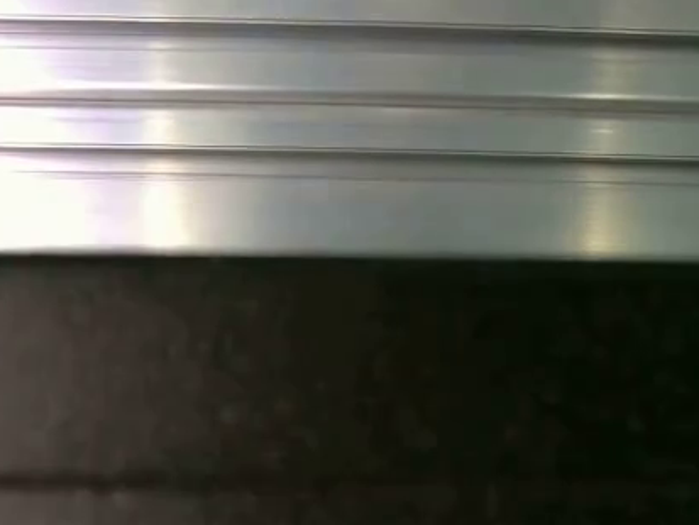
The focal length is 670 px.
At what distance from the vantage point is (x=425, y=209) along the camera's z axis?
0.207m

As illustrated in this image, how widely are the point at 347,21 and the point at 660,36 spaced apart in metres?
0.097

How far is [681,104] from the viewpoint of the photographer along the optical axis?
208 mm

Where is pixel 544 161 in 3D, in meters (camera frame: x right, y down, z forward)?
(0.061, -0.031, 0.209)

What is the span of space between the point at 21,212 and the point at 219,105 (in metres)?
0.068

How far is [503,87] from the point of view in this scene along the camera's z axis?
0.682 ft

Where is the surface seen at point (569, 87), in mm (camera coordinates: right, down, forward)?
(68, -54, 208)

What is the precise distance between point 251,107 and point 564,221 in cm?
10.2

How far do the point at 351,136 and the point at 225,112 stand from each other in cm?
3.9

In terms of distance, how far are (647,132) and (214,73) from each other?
5.29 inches

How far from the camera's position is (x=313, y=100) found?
0.207m

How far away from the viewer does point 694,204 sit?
206mm

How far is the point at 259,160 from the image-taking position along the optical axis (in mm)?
206

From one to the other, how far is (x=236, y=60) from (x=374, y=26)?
0.044 m

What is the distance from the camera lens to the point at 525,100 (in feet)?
0.681

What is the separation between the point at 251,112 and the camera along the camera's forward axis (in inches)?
8.13

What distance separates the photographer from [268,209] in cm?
20.6

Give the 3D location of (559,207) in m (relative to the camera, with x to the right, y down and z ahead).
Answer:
(0.065, -0.017, 0.207)
